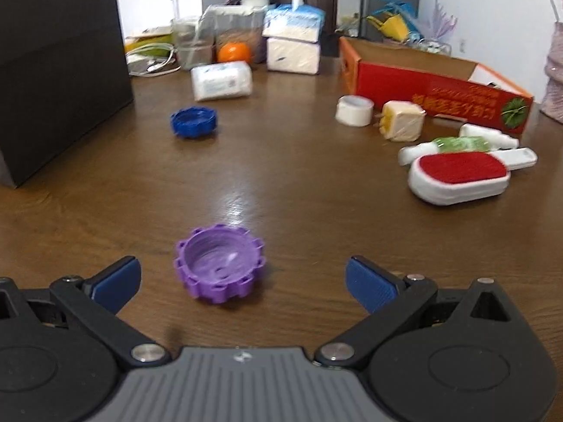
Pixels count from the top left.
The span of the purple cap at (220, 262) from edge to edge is five centimetres.
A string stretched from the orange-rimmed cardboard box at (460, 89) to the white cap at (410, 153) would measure twenty-one centimetres.
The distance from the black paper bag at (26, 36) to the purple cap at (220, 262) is thirty centimetres.
